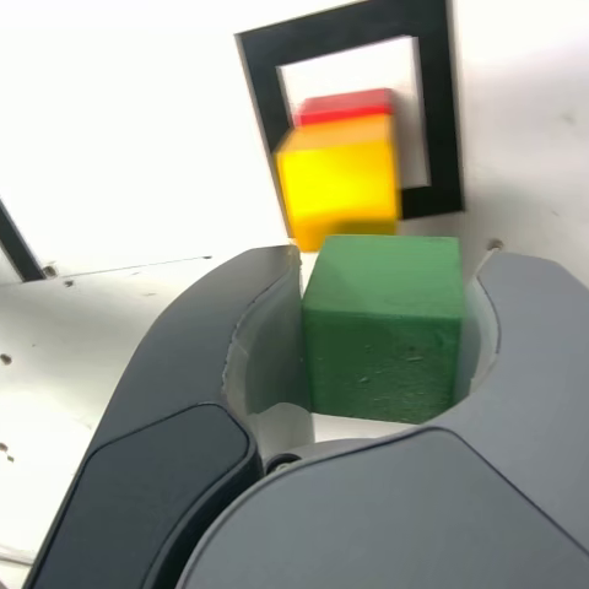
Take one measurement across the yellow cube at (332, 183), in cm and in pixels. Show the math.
Physical span: about 4.0 cm
Edge pixels: (282, 192), (395, 173)
Apparent span = sqrt((395 - 282)^2 + (192 - 173)^2) = 115 px
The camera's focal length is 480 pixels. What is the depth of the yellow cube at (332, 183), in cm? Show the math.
Distance = focal length * physical span / apparent span = 480 * 4.0 / 115 = 16.7 cm
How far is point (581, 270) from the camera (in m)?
0.260
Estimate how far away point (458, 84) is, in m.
0.220
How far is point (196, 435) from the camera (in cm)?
7.1
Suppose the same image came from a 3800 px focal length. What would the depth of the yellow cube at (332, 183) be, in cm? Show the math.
Distance = focal length * physical span / apparent span = 3800 * 4.0 / 115 = 132.2 cm
